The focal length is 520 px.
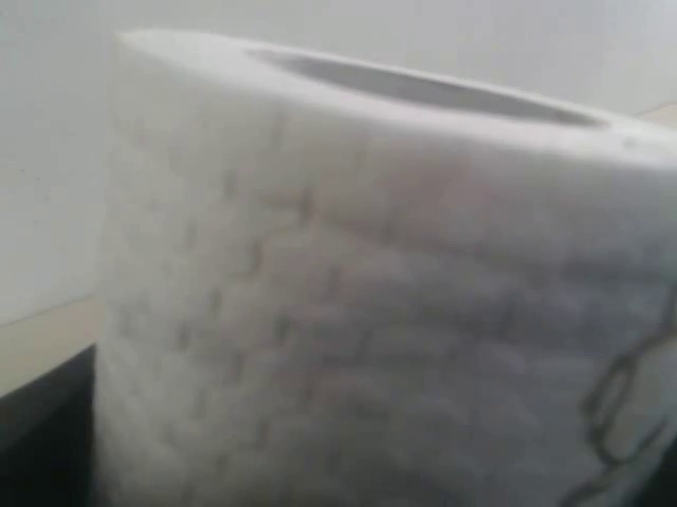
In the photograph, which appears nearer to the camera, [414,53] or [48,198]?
[48,198]

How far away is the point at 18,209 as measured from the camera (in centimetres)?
39.0

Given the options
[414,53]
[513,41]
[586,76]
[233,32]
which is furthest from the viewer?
[586,76]

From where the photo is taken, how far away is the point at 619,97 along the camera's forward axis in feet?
3.393

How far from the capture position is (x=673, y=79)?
119.6 cm

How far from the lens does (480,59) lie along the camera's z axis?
0.683 metres

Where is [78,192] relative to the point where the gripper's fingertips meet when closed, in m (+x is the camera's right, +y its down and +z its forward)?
(-0.205, -0.061, 0.294)

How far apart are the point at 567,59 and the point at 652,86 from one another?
16.57 inches

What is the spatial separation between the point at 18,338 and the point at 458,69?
55.3cm

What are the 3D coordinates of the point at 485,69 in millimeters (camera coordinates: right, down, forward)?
(198, -215, 697)

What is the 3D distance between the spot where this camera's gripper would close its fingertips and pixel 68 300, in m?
0.398

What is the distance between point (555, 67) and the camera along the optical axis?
824 millimetres

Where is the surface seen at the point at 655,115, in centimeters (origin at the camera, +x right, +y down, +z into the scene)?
(73.2, -26.3, 120.9)

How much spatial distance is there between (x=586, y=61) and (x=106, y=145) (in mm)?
800

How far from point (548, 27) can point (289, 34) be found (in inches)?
18.57

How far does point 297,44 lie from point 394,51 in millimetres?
135

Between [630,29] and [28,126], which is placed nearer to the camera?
[28,126]

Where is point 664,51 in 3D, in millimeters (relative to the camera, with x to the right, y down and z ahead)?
(687, -375, 1101)

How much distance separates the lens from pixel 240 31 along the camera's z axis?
445 millimetres

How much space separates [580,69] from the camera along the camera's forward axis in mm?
881

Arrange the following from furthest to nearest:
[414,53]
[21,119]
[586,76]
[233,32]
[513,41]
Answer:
[586,76] > [513,41] > [414,53] > [233,32] > [21,119]

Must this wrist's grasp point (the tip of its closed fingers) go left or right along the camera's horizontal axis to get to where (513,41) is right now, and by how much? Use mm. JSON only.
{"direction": "right", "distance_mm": 241}

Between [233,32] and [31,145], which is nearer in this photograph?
[31,145]

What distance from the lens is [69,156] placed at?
1.306 feet

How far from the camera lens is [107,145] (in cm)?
41.2

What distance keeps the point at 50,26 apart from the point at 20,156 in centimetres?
9.3
